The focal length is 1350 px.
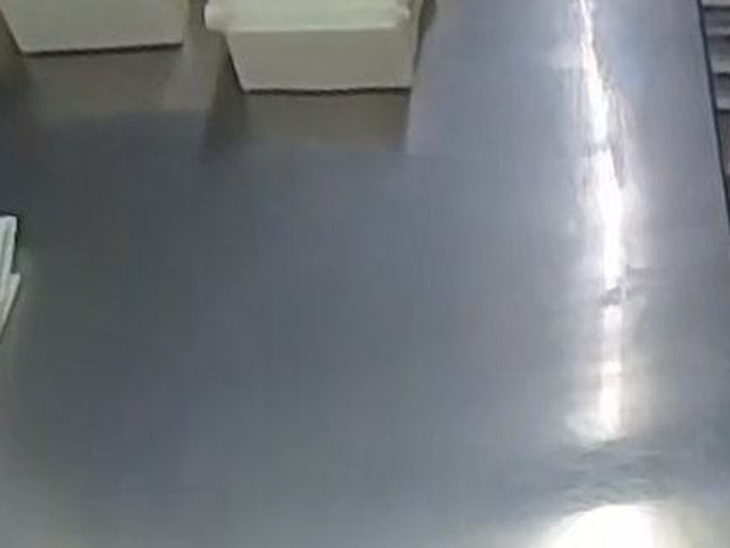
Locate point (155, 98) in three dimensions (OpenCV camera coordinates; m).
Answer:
(-0.092, -0.077, 0.621)

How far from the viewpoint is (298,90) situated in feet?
1.88

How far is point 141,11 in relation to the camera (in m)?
0.59

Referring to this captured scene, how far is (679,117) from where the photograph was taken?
1.715 ft

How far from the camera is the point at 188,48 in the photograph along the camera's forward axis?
0.61 m

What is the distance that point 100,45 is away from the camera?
608 mm

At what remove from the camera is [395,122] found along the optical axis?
573 mm

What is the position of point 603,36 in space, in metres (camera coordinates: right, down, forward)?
(0.099, -0.098, 0.558)

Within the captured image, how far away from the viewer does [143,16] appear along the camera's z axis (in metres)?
0.59

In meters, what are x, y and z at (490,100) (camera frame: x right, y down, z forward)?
(0.054, -0.074, 0.580)

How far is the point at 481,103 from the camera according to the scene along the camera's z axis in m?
0.58

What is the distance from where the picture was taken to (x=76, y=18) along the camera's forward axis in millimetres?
598
